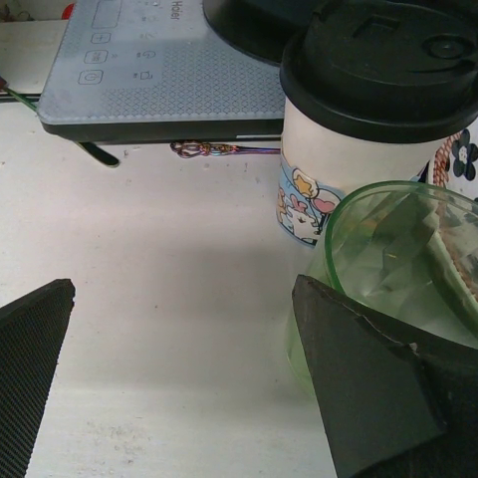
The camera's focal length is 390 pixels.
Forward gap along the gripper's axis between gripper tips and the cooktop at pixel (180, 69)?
approximately 0.196m

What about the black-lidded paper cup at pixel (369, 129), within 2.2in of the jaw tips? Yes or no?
no

